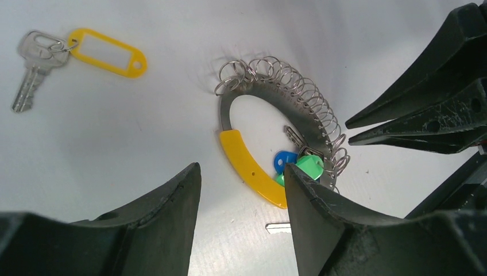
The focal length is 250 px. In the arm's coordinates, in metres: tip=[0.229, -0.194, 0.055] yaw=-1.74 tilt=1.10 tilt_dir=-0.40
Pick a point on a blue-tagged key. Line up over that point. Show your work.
Blue-tagged key: at (285, 155)
Where the gripper would land: (217, 171)
Gap right in the image ≈ 0.061 m
Gap up in the image ≈ 0.015 m
Image right, in the arm's axes = (cos(yaw), sin(yaw)) = (cos(-1.74), sin(-1.74)) = (-0.168, -0.986)
Image up, in the arm's axes = (-sin(yaw), cos(yaw)) = (0.986, -0.168)
Move = gap right × image right + gap up × image up = 0.061 × (-0.168, -0.986) + 0.015 × (0.986, -0.168) = (0.005, -0.063) m
Target = tip + move = (0.229, -0.194) + (0.005, -0.063) = (0.234, -0.257) m
Distance to move = √(0.005² + (-0.063)²) = 0.063 m
Lined up before the move (within 0.02 m)? 0.063 ≥ 0.02, so no
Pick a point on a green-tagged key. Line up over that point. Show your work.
Green-tagged key: at (310, 162)
Where the gripper would land: (217, 171)
Gap right in the image ≈ 0.082 m
Gap up in the image ≈ 0.009 m
Image right, in the arm's axes = (cos(yaw), sin(yaw)) = (cos(-1.74), sin(-1.74)) = (-0.168, -0.986)
Image up, in the arm's axes = (-sin(yaw), cos(yaw)) = (0.986, -0.168)
Move = gap right × image right + gap up × image up = 0.082 × (-0.168, -0.986) + 0.009 × (0.986, -0.168) = (-0.005, -0.082) m
Target = tip + move = (0.229, -0.194) + (-0.005, -0.082) = (0.224, -0.276) m
Distance to move = √((-0.005)² + (-0.082)²) = 0.082 m
Lined up before the move (within 0.02 m)? 0.082 ≥ 0.02, so no
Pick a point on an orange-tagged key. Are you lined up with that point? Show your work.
Orange-tagged key: at (100, 51)
Where the gripper would land: (217, 171)
Gap right in the image ≈ -0.087 m
Gap up in the image ≈ 0.080 m
Image right, in the arm's axes = (cos(yaw), sin(yaw)) = (cos(-1.74), sin(-1.74)) = (-0.168, -0.986)
Image up, in the arm's axes = (-sin(yaw), cos(yaw)) = (0.986, -0.168)
Move = gap right × image right + gap up × image up = -0.087 × (-0.168, -0.986) + 0.080 × (0.986, -0.168) = (0.093, 0.072) m
Target = tip + move = (0.229, -0.194) + (0.093, 0.072) = (0.322, -0.122) m
Distance to move = √(0.093² + 0.072²) = 0.118 m
Lined up (within 0.02 m)? 0.118 ≥ 0.02, so no
